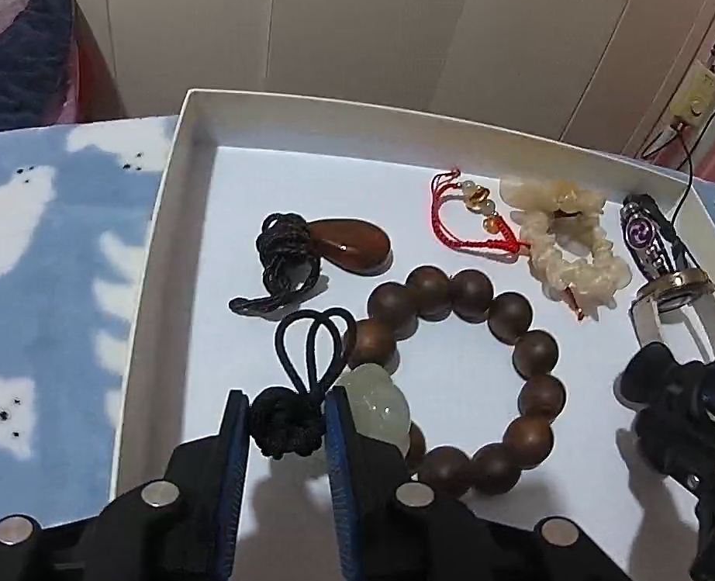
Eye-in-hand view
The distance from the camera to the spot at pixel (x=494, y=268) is 0.241 meters.
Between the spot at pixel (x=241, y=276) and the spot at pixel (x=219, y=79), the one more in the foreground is the spot at pixel (x=241, y=276).
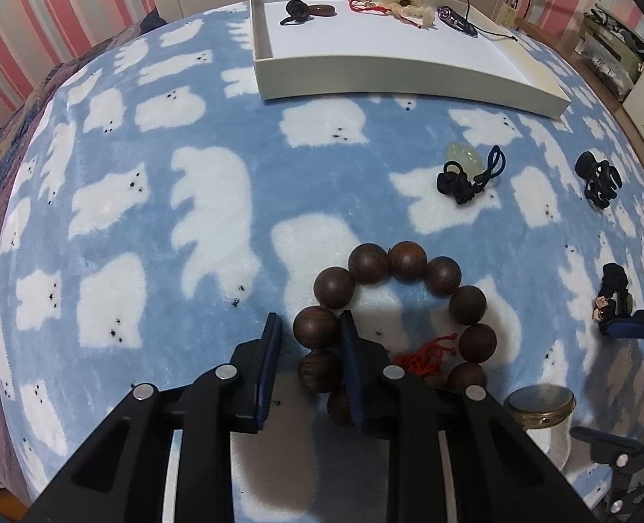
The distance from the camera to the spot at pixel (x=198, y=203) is 0.150 meters.
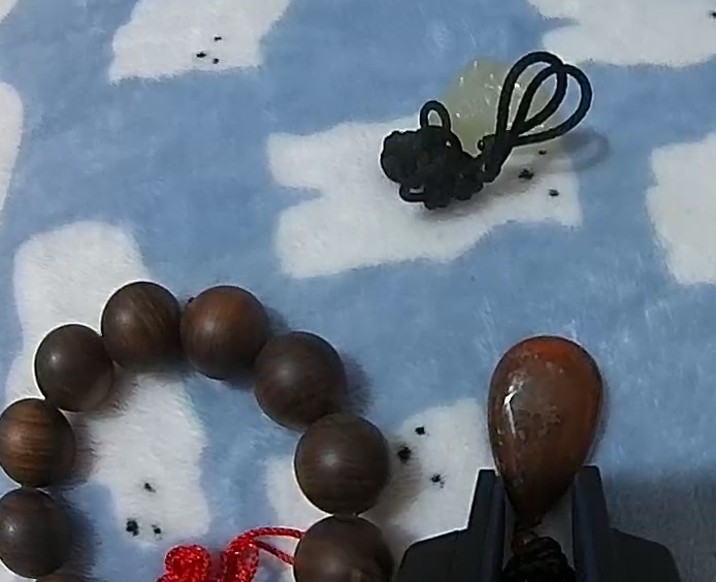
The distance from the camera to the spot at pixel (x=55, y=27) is 0.204 meters.
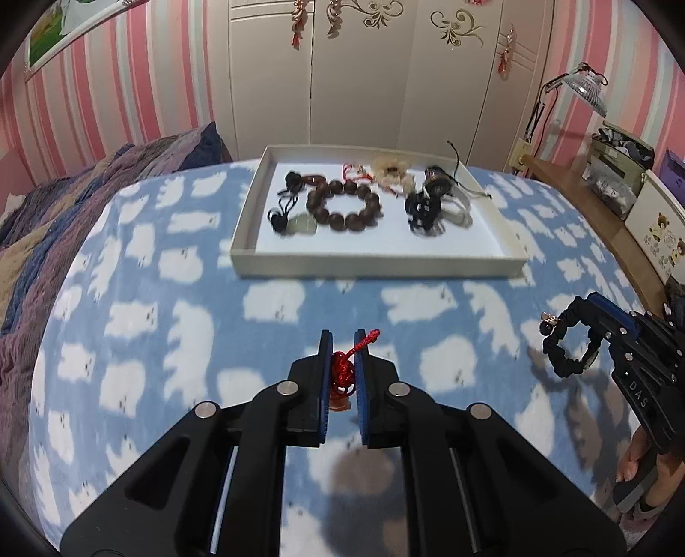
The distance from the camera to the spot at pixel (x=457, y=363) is 0.227 meters.
